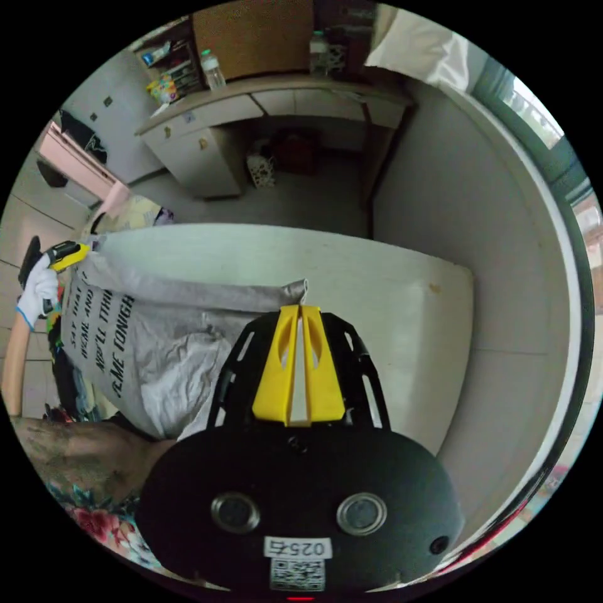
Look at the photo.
- How far from the camera would you say point x=243, y=208 is?
a) 1.026 metres
b) 0.542 metres
c) 1.944 metres
d) 0.286 metres
- a)
- How far from the camera would you say point x=369, y=179 is?
a) 0.833 metres
b) 0.130 metres
c) 0.242 metres
d) 0.449 metres
- a)
- How far from the camera would you say point x=436, y=320 is?
a) 0.092 metres
b) 0.196 metres
- b)
- How far from the camera would you say point x=436, y=320 is?
a) 0.196 metres
b) 0.304 metres
- a)
